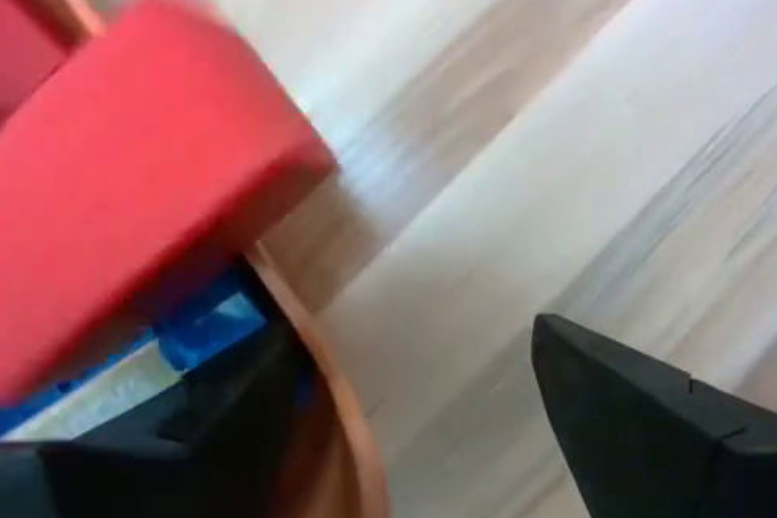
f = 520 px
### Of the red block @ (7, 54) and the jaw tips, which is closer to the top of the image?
The red block @ (7, 54)

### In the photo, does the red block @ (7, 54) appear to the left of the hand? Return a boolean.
True

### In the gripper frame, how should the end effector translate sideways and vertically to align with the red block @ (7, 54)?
9.4 centimeters left, then 5.8 centimeters up

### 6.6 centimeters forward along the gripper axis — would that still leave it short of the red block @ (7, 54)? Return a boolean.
False

